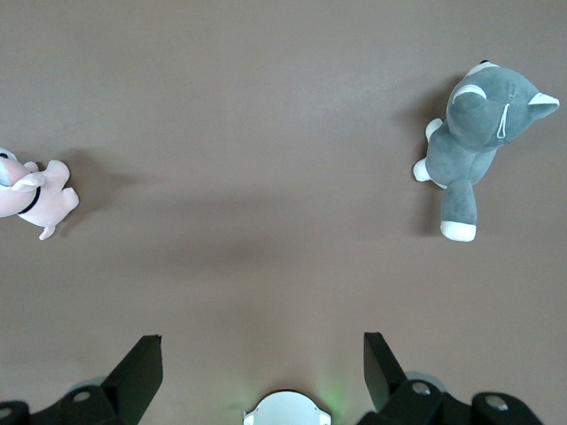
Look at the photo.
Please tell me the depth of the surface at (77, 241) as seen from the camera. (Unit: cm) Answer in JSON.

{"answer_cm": 67.7}

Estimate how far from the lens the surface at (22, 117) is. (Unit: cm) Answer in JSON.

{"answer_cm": 62.6}

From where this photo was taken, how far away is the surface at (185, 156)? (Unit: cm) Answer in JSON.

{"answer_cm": 63.6}

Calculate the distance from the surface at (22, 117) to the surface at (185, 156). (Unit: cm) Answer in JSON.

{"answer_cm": 30.8}

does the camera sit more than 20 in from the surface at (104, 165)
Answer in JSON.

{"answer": true}

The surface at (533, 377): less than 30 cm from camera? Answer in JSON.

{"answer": false}

